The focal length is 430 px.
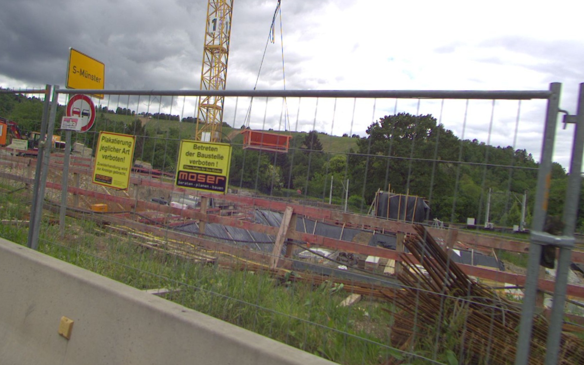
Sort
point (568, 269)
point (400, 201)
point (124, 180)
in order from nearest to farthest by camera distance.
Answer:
point (568, 269)
point (124, 180)
point (400, 201)

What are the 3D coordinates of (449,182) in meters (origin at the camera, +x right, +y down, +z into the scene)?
(28.44, -0.07, 80.40)

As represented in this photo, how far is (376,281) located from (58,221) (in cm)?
3213

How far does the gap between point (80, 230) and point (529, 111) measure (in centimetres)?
758

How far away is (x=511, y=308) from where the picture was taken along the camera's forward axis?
106 feet

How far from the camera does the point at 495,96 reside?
6.35ft

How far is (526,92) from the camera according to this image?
6.17 ft

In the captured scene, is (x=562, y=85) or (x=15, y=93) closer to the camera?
(x=562, y=85)

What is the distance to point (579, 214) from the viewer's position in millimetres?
1808

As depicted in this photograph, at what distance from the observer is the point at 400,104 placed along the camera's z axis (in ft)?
6.93

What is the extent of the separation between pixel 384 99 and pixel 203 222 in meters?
7.23

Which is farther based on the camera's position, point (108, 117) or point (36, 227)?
point (36, 227)

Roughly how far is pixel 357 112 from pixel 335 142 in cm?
19

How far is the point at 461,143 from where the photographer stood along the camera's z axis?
260 ft

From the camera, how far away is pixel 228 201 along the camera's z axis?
2.60 meters

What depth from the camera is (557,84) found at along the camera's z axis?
5.94 ft

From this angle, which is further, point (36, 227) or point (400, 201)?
point (400, 201)

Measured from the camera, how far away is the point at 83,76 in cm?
643

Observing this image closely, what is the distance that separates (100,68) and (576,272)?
6.99 m

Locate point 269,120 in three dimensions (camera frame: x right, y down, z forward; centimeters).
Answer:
(-14, -35, 248)

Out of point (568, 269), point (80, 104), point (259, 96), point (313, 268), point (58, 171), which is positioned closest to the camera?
point (568, 269)

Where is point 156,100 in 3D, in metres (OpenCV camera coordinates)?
(-0.94, -0.55, 2.87)

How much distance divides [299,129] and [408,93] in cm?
59
